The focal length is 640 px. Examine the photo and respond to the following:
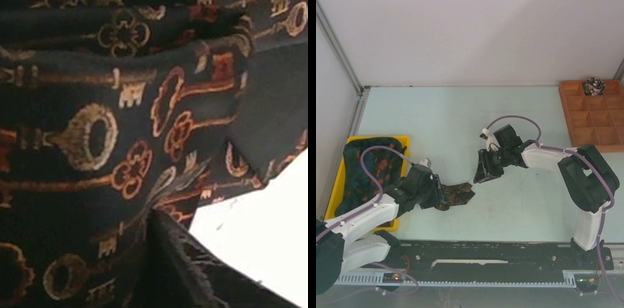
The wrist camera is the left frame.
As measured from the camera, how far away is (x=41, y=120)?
9.1 centimetres

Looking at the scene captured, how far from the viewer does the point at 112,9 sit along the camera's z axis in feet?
0.436

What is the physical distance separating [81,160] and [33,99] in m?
0.013

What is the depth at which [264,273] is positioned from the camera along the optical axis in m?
0.225

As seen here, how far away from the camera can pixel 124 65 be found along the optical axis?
95 millimetres

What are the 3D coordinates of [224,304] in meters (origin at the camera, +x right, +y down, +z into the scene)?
(0.009, 0.021, 0.090)

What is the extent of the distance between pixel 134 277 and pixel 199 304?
1.19 inches

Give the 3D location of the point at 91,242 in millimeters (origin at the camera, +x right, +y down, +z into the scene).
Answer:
(-11, 15, 106)

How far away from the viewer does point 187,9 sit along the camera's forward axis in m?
0.140

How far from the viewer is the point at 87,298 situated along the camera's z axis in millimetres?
111

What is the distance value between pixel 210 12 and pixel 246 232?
9.1cm

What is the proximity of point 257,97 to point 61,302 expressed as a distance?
9.1 cm

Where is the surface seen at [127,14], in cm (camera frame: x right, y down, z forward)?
(-0.6, -2.9, 13.3)

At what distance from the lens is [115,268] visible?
0.113 metres

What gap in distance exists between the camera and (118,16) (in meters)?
0.132

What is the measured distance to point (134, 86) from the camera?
0.315 ft
